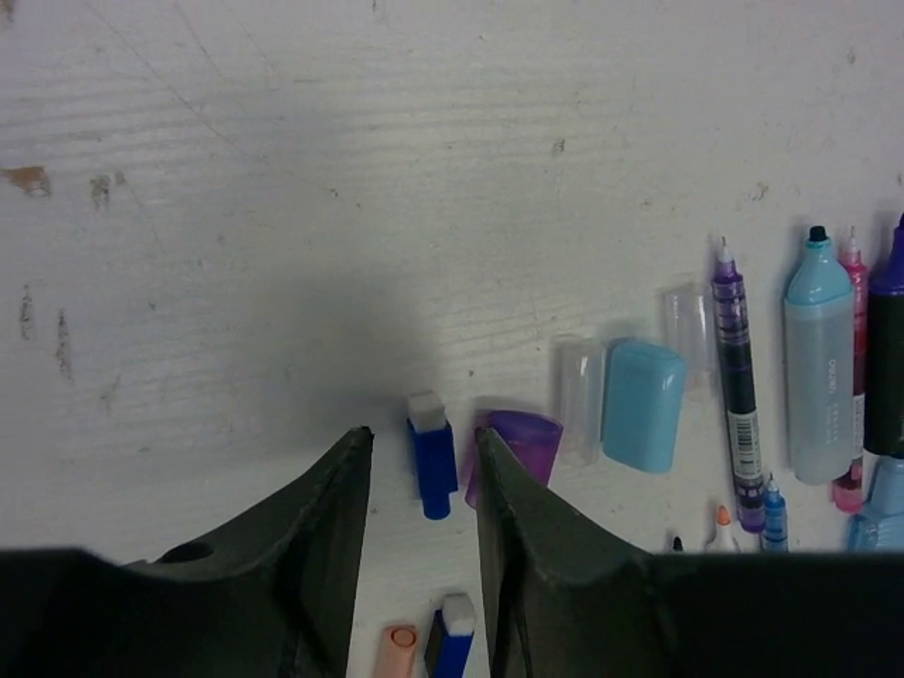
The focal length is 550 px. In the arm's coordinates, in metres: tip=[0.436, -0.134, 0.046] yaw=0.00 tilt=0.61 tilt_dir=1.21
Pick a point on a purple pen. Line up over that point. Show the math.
Purple pen: at (729, 297)
Going straight down, the gripper lands at: (418, 409)
Offset right in the image ≈ 0.105 m
Offset up in the image ≈ 0.029 m
Image right, in the arm's axes = (cos(yaw), sin(yaw)) = (cos(0.00), sin(0.00)) = (1.000, 0.000)
Image up, in the arm's axes = (-sin(yaw), cos(yaw)) = (0.000, 1.000)
Move = offset right × image right + offset up × image up = 0.105 × (1.000, 0.000) + 0.029 × (0.000, 1.000) = (0.105, 0.029) m
Goal = tip + move = (0.436, -0.134) + (0.105, 0.029) = (0.541, -0.105) m
Length of the move = √(0.105² + 0.029²) = 0.109 m
Lined up to begin with (within 0.02 m)? 0.109 ≥ 0.02, so no
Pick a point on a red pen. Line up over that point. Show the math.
Red pen: at (849, 486)
Going straight down, the gripper lands at: (418, 409)
Offset right in the image ≈ 0.183 m
Offset up in the image ≈ -0.055 m
Image right, in the arm's axes = (cos(yaw), sin(yaw)) = (cos(0.00), sin(0.00)) = (1.000, 0.000)
Image up, in the arm's axes = (-sin(yaw), cos(yaw)) = (0.000, 1.000)
Move = offset right × image right + offset up × image up = 0.183 × (1.000, 0.000) + (-0.055) × (0.000, 1.000) = (0.183, -0.055) m
Goal = tip + move = (0.436, -0.134) + (0.183, -0.055) = (0.619, -0.189) m
Length of the move = √(0.183² + (-0.055)²) = 0.191 m
Lined up to begin with (within 0.02 m)? 0.191 ≥ 0.02, so no
